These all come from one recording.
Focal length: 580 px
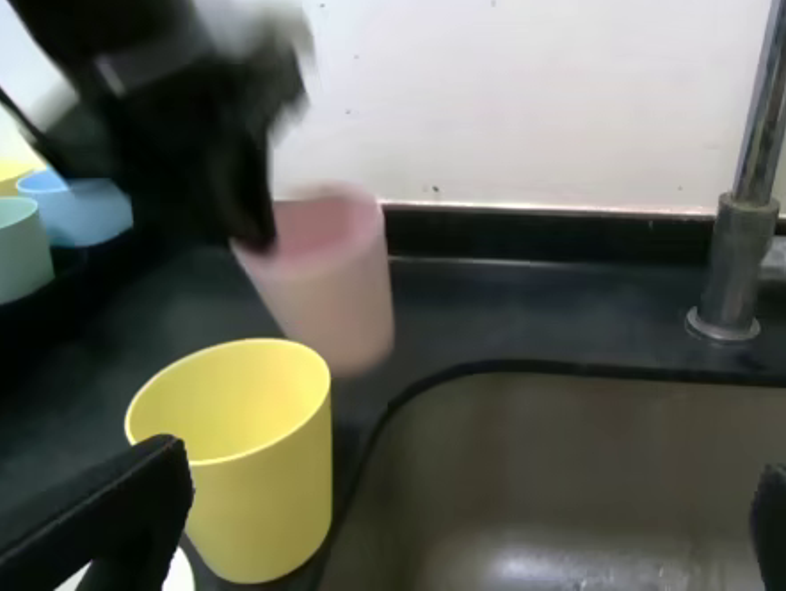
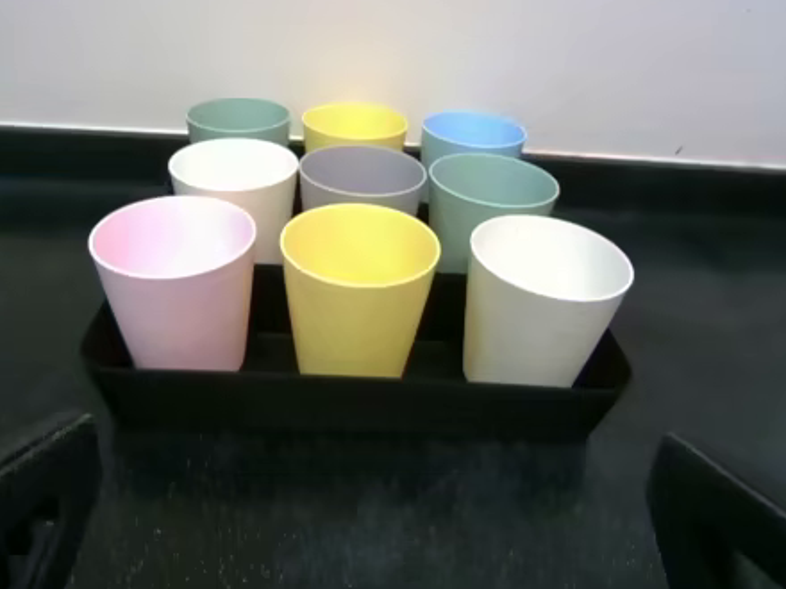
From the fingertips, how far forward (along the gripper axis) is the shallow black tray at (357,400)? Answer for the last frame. 14.9 centimetres.
